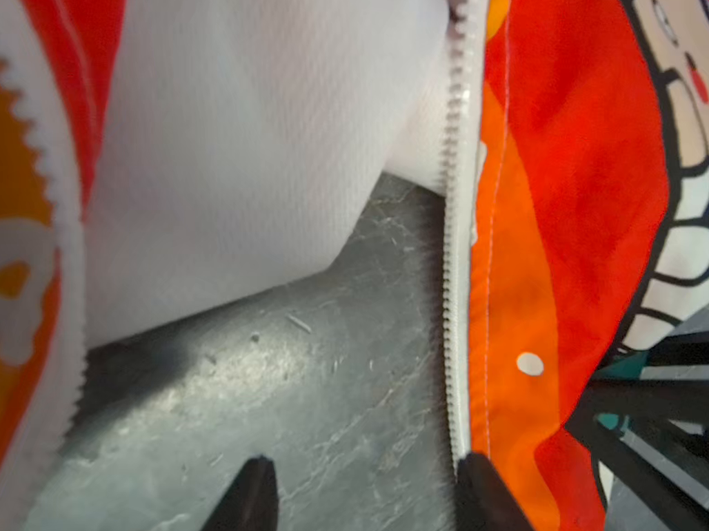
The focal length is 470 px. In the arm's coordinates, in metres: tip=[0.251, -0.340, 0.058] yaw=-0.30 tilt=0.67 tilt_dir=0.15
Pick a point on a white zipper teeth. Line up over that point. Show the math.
White zipper teeth: pixel (471, 12)
Going straight down, the gripper lands at: (263, 392)
Error right in the image ≈ 0.038 m
Error up in the image ≈ 0.090 m
Image right, in the arm's axes = (cos(yaw), sin(yaw)) = (cos(-0.30), sin(-0.30)) = (0.955, -0.296)
Image up, in the arm's axes = (-sin(yaw), cos(yaw)) = (0.296, 0.955)
Move = error right * image right + error up * image up = 0.038 * (0.955, -0.296) + 0.090 * (0.296, 0.955) = (0.063, 0.075) m
New position = tip + move = (0.251, -0.340) + (0.063, 0.075) = (0.314, -0.265) m
Distance to move = sqrt(0.063^2 + 0.075^2) = 0.098 m
Lined up before moving (within 0.02 m)? 0.098 >= 0.02, so no
